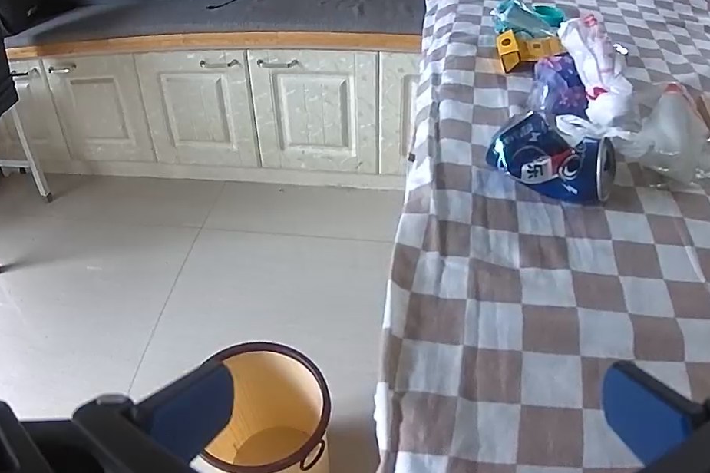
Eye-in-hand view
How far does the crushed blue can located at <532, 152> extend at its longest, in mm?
105mm
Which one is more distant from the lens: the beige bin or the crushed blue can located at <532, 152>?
the beige bin
